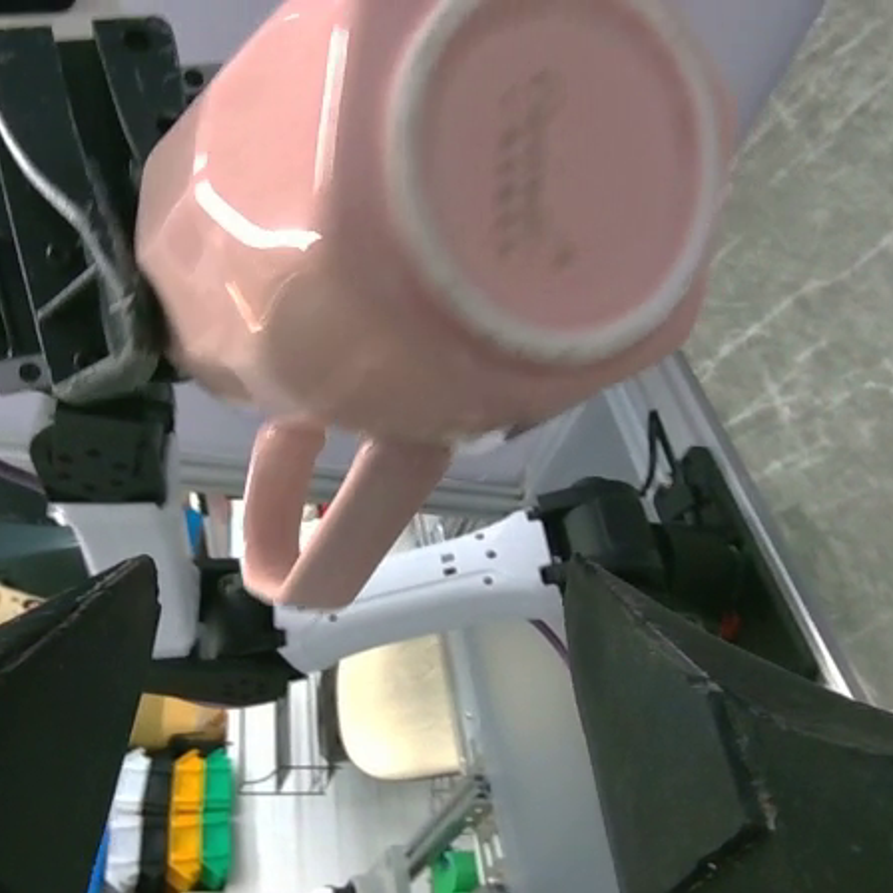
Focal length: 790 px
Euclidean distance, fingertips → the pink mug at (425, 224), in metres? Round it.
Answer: 0.08 m
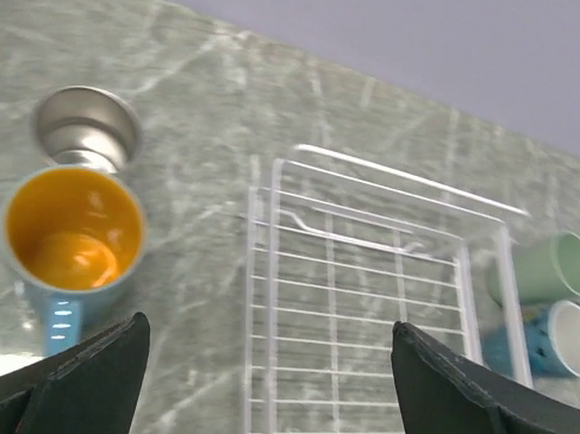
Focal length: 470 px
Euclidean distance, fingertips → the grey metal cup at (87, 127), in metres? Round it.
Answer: 0.30 m
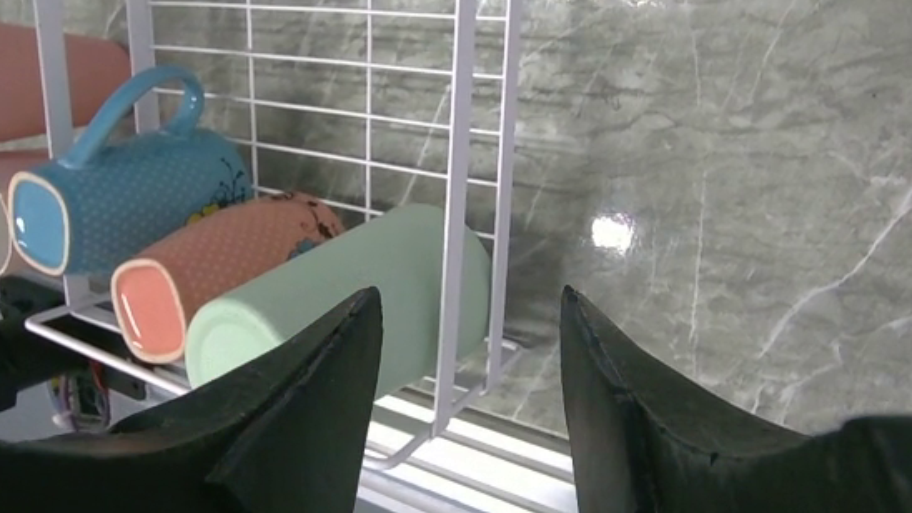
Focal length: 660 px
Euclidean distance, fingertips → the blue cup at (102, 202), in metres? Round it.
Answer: 0.26 m
